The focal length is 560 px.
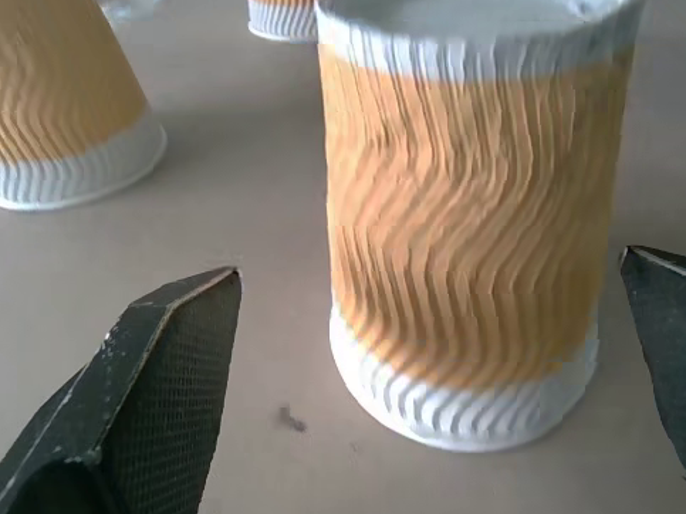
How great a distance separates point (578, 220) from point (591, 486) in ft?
0.180

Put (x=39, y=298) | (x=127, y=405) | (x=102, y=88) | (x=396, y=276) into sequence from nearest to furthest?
(x=127, y=405), (x=396, y=276), (x=39, y=298), (x=102, y=88)

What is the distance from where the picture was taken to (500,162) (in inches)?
3.51

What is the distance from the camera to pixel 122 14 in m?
0.381

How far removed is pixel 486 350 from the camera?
4.42 inches

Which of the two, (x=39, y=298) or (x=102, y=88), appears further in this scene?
(x=102, y=88)

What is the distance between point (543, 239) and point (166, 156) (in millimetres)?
168

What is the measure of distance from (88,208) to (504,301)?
6.16 inches

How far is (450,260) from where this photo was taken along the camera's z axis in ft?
0.328

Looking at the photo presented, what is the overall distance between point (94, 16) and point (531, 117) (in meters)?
0.181

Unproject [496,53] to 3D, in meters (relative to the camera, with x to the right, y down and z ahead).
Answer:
(0.023, -0.030, 0.081)

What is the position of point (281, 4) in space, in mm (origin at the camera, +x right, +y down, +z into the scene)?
(-33, -139, 309)

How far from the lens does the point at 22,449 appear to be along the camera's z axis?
0.198 ft

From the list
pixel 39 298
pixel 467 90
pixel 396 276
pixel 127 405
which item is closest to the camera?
pixel 127 405

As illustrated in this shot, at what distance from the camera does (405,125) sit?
3.54 inches

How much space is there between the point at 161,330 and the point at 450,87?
5.4 cm

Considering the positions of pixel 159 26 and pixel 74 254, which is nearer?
pixel 74 254

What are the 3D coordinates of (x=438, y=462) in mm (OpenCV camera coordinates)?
(20, 44, 120)

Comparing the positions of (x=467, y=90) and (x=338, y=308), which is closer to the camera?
(x=467, y=90)

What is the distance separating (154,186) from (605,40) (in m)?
0.167

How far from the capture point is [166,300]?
80 millimetres

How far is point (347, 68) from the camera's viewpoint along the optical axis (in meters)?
0.092

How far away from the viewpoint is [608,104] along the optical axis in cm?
9.0
